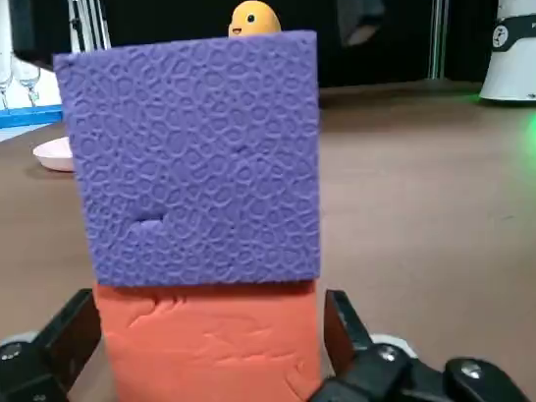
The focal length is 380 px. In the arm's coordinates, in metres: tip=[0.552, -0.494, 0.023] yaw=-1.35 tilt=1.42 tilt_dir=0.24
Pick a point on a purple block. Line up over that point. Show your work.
Purple block: at (195, 156)
Going straight down, the gripper lands at: (221, 346)
Gap right in the picture ≈ 0.006 m (measured parallel to the ground, though from here the point appears left of the landing spot)
Gap up in the picture ≈ -0.045 m (measured parallel to the ground, though from here the point appears above the landing spot)
Picture right, in the arm's axes = (cos(yaw), sin(yaw)) = (cos(-1.35), sin(-1.35)) = (0.219, -0.976)
Picture up, in the arm's axes = (-sin(yaw), cos(yaw)) = (0.976, 0.219)
Move = gap right * picture right + gap up * picture up = 0.006 * (0.219, -0.976) + (-0.045) * (0.976, 0.219) = (-0.043, -0.016) m
Goal = tip + move = (0.552, -0.494) + (-0.043, -0.016) = (0.509, -0.510) m
Distance to move = sqrt((-0.043)^2 + (-0.016)^2) = 0.046 m
Lined up before moving (within 0.02 m)? 0.046 >= 0.02, so no
